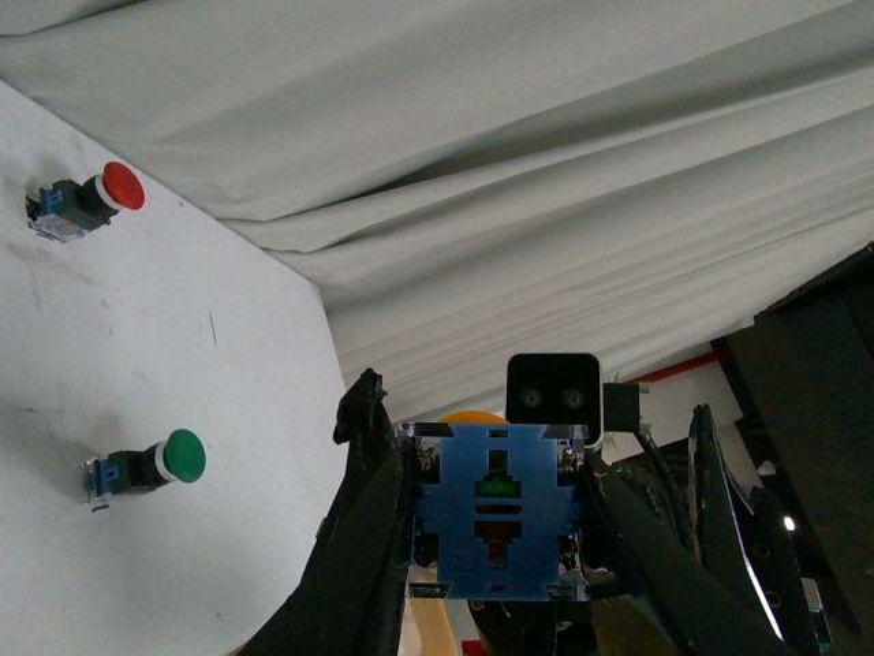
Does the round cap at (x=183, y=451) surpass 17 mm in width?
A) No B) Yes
B) Yes

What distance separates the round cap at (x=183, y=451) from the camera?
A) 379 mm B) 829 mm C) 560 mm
A) 379 mm

